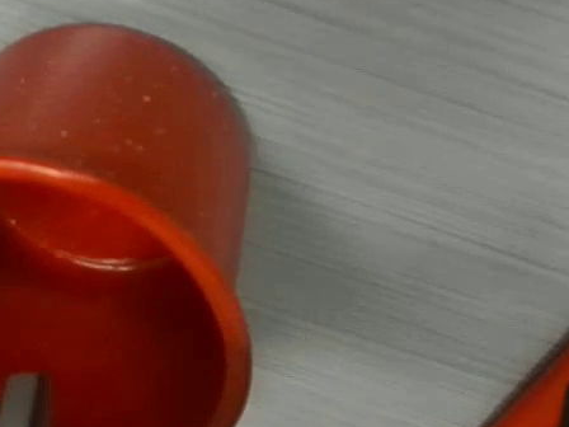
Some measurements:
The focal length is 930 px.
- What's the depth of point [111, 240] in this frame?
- Around 0.250 m.
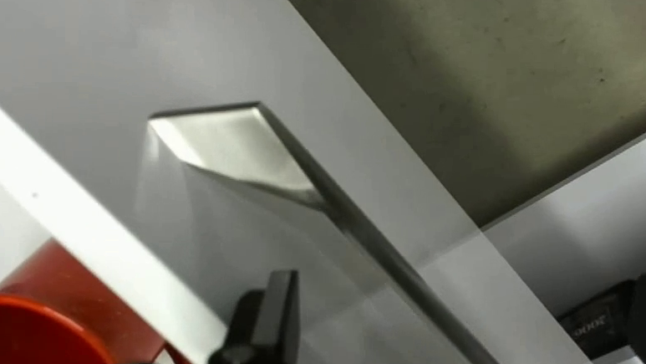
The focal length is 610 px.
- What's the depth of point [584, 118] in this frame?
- Around 1.186 m.
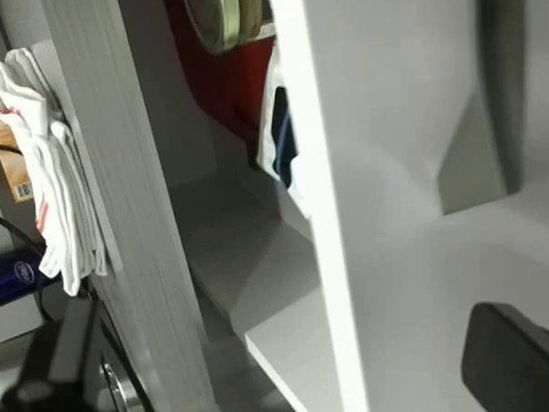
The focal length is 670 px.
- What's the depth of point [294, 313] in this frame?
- Around 0.506 m.
